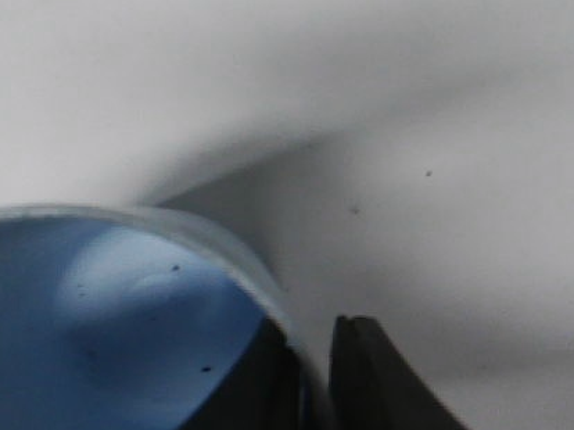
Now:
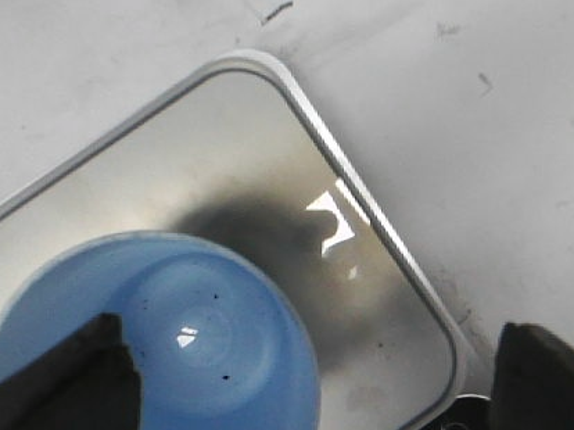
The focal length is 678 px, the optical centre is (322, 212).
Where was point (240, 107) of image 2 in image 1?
out of view
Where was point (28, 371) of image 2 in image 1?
on the gripper
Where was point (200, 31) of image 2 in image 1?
out of view
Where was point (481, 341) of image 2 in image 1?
out of view
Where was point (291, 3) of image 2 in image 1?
out of view
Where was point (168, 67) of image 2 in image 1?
out of view
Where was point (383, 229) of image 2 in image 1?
out of view
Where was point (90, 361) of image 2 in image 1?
on the gripper
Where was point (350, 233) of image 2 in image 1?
out of view
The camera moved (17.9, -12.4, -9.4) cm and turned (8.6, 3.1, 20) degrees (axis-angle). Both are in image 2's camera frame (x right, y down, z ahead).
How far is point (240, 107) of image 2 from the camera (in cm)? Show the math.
In image 1: out of view, so can't triangulate
Depth by eye ≈ 22.9 cm
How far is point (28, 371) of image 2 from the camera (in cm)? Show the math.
In image 1: it moves with the camera, so can't triangulate
Depth by eye ≈ 9.0 cm
